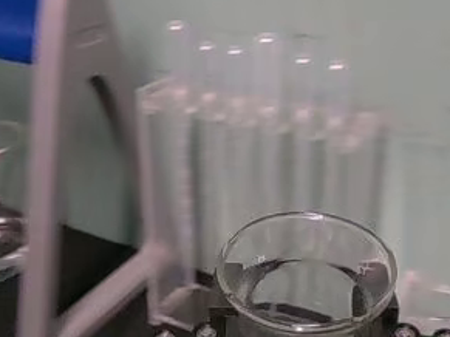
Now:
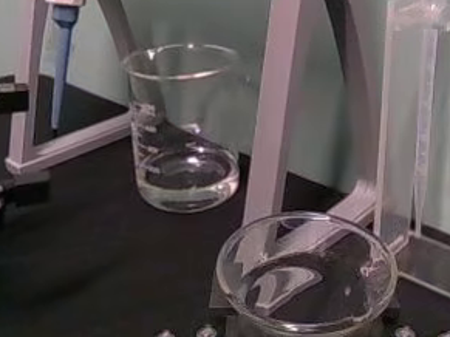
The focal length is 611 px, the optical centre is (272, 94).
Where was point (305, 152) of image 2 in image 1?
[96, 216]
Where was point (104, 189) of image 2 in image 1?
out of view
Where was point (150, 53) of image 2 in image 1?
out of view
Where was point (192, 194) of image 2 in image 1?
out of view
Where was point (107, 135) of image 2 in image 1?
out of view
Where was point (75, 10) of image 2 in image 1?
out of view
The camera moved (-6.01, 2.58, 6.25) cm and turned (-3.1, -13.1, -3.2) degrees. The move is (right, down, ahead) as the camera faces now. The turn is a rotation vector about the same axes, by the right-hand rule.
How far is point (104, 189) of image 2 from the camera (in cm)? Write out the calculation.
Match in image 1: out of view, so can't triangulate
Depth ≈ 52.0 cm
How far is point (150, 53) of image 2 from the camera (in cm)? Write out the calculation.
Match in image 1: out of view, so can't triangulate
Depth ≈ 51.3 cm
